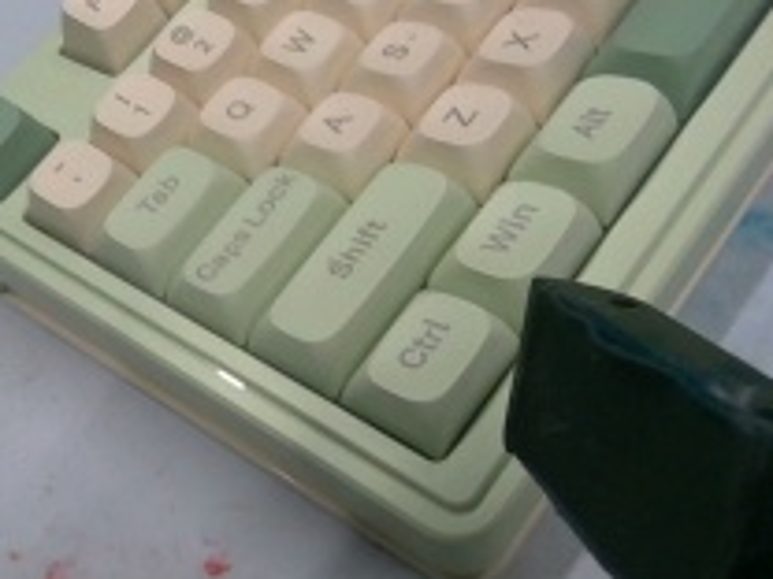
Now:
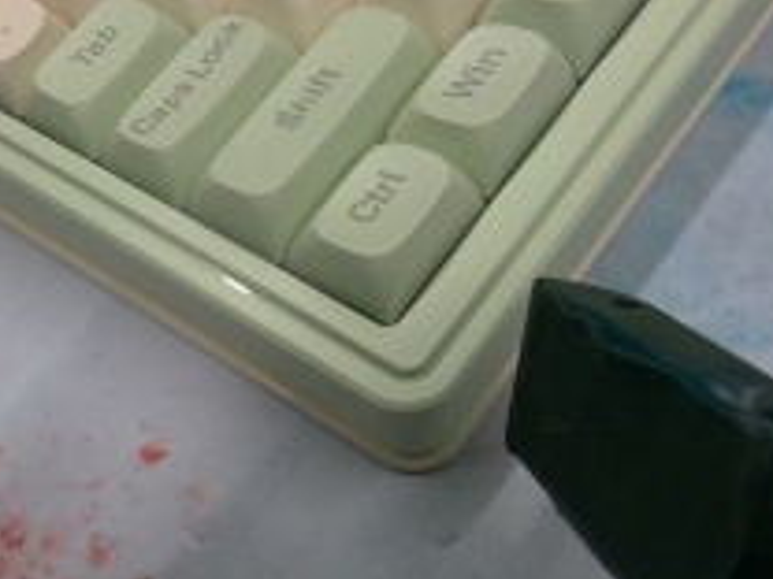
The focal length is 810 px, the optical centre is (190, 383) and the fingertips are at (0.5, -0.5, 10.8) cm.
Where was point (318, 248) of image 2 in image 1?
[371, 391]
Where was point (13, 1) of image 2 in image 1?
[82, 152]
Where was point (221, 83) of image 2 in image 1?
[276, 232]
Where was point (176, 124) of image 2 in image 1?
[236, 270]
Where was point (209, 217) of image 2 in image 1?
[269, 356]
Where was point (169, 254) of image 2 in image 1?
[225, 384]
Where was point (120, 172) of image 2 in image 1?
[183, 310]
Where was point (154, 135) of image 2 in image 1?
[216, 281]
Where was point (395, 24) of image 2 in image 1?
[434, 179]
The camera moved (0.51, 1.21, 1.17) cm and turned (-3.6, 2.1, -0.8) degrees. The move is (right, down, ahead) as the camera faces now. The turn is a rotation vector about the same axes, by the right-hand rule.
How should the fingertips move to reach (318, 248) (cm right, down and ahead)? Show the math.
In image 1: (371, 391)
Lens distortion: small
With the camera's turn undone = (371, 391) rotated by (3.6, -2.1, 0.8) degrees = (340, 342)
Disparity in y = 342 - 248 = 94 px
Pixels from centre = 342 - 383 = -41 px
Depth = (focal length · move down - pixels from centre · move ahead) / disparity = (810 · 1.21 - (-41) · 1.17) / 94 = (980.1 - (-47.97)) / 94 = 1028.07 / 94 = 10.9 cm
Right of the camera = (x - centre x) · depth / focal length = (318 - 190) · 10.9 / 810 = 1.7 cm
Down from the camera = (y - centre y) · depth / focal length = (248 - 383) · 10.9 / 810 = -1.8 cm
Offset = (right, down, depth) - fingertips = (1.7, -1.8, 10.9) - (0.5, -0.5, 10.8) = (1.2, -1.3, 0.1) cm
Is that point where the fingertips would close? maybe
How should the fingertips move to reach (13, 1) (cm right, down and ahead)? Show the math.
In image 1: (82, 152)
Lens distortion: small
With the camera's turn undone = (82, 152) rotated by (3.6, -2.1, 0.8) degrees = (53, 93)
Disparity in y = 93 - 1 = 92 px
Pixels from centre = 93 - 383 = -290 px
Depth = (focal length · move down - pixels from centre · move ahead) / disparity = (810 · 1.21 - (-290) · 1.17) / 92 = (980.1 - (-339.3)) / 92 = 1319.4 / 92 = 14.3 cm
Right of the camera = (x - centre x) · depth / focal length = (13 - 190) · 14.3 / 810 = -3.1 cm
Down from the camera = (y - centre y) · depth / focal length = (1 - 383) · 14.3 / 810 = -6.7 cm
Offset = (right, down, depth) - fingertips = (-3.1, -6.7, 14.3) - (0.5, -0.5, 10.8) = (-3.6, -6.2, 3.5) cm
Is that point where the fingertips would close? no
